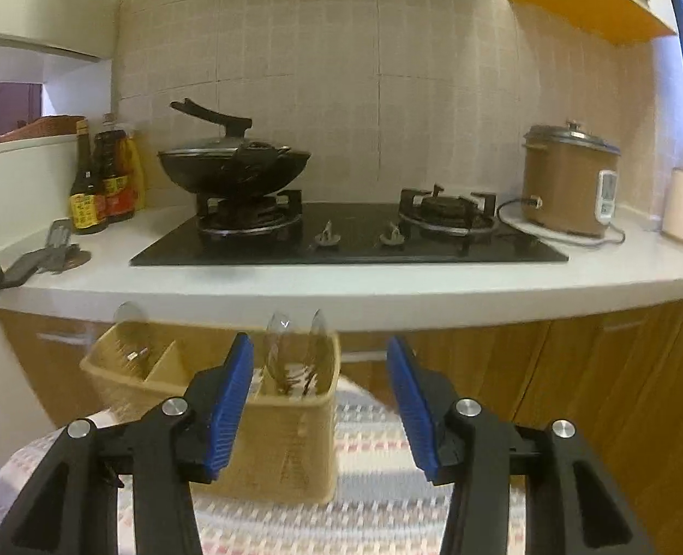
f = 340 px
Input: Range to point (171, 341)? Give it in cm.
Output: Approximately 24.7 centimeters
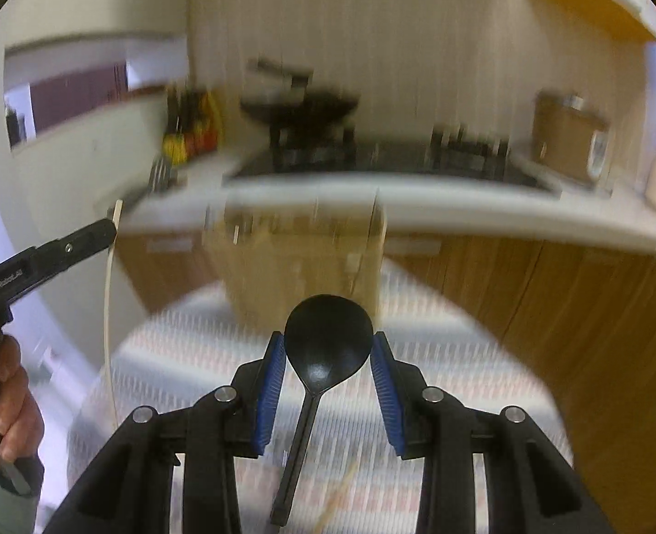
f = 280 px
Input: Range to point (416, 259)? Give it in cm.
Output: Approximately 48.9 centimeters
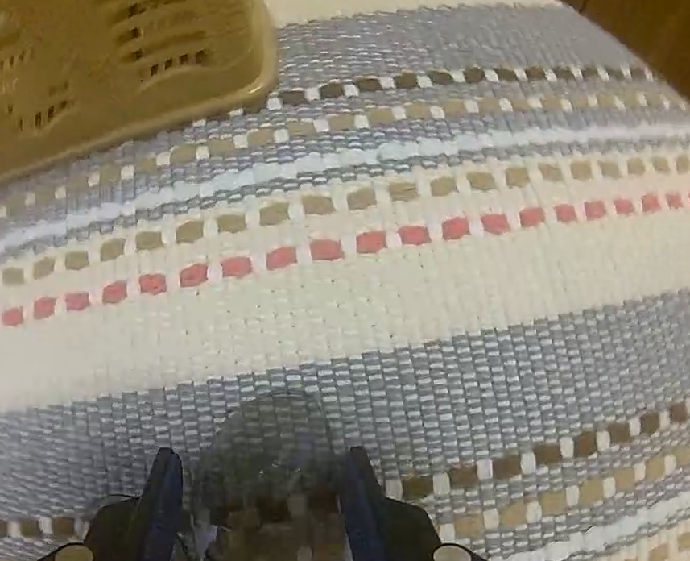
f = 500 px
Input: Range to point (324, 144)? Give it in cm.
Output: Approximately 14.9 centimeters
